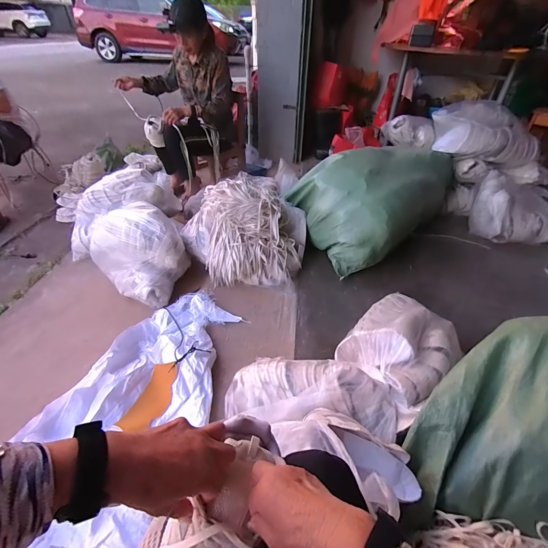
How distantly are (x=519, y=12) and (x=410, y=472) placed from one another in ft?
8.333

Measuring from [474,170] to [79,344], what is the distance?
6.881 ft

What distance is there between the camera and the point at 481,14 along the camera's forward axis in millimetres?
1801

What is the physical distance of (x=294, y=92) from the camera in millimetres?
2261

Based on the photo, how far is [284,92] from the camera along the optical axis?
2263 mm

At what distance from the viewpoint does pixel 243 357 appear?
3.448 ft

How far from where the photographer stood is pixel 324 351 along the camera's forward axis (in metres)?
1.032

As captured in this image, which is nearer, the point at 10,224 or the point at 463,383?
the point at 463,383

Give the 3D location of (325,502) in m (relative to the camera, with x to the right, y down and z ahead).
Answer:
(0.048, 0.212, 0.284)

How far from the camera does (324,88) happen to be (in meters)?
2.341

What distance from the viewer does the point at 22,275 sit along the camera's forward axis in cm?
149.0

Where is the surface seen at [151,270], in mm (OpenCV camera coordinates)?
(-495, -16, 1239)

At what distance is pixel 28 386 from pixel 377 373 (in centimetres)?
113.9

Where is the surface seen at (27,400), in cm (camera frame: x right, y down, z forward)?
(-81.2, 41.5, 100.8)

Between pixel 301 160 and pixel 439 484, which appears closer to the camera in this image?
pixel 439 484

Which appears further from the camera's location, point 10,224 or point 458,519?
point 10,224

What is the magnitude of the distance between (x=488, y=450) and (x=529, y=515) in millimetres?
117

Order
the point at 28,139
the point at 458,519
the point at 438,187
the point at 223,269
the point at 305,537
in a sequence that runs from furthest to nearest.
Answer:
1. the point at 28,139
2. the point at 438,187
3. the point at 223,269
4. the point at 458,519
5. the point at 305,537

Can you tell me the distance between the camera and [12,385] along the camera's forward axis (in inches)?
40.61

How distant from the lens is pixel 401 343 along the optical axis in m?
0.802

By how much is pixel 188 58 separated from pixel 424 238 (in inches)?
65.08

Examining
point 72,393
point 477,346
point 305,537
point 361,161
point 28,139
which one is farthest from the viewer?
point 28,139

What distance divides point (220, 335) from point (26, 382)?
2.212ft
